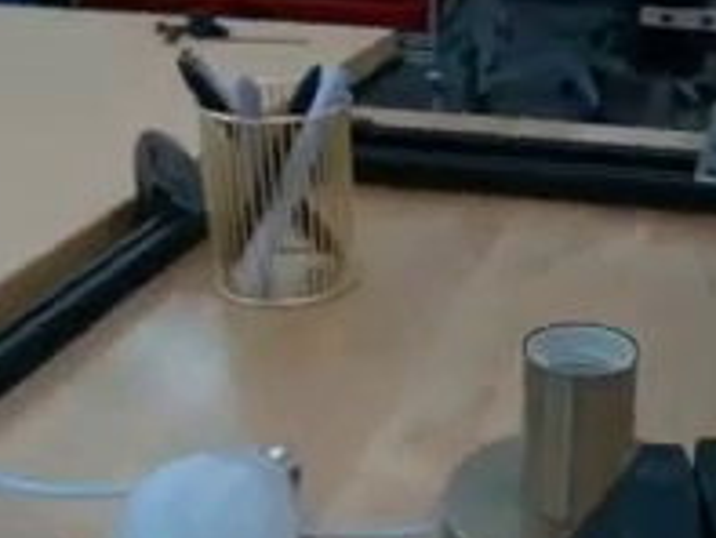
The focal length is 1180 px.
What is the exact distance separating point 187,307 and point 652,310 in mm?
249

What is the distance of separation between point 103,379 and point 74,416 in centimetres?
3.2

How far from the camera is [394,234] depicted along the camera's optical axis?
73.9 cm

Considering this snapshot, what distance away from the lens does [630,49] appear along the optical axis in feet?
1.985

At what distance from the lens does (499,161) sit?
797 millimetres

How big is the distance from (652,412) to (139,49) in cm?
77.9

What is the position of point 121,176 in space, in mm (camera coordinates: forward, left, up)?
(824, 150, 61)

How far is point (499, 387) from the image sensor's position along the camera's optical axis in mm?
557

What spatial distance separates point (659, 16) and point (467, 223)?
205mm

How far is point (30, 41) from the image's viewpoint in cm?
121.3

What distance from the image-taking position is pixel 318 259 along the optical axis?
65.7 cm

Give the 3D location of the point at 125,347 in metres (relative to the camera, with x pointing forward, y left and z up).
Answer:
(0.616, 0.111, -0.039)

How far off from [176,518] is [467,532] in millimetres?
103

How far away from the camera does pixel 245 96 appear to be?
614mm

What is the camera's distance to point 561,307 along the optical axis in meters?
0.628

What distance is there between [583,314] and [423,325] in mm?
86

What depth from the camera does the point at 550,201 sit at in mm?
771

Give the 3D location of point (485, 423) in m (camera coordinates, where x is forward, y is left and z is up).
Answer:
(0.526, -0.058, -0.069)
